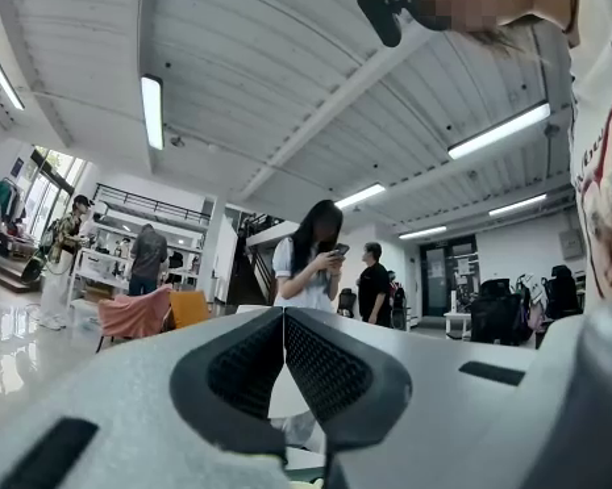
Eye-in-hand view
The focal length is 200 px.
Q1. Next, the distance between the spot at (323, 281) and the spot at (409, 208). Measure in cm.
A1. 400.1 cm.

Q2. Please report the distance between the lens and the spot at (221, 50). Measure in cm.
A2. 115.2 cm.

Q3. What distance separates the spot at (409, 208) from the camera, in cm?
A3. 427.6 cm.

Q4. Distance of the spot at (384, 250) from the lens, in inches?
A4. 203.3 in.

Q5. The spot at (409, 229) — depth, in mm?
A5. 5130 mm.

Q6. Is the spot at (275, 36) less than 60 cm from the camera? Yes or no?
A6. No.

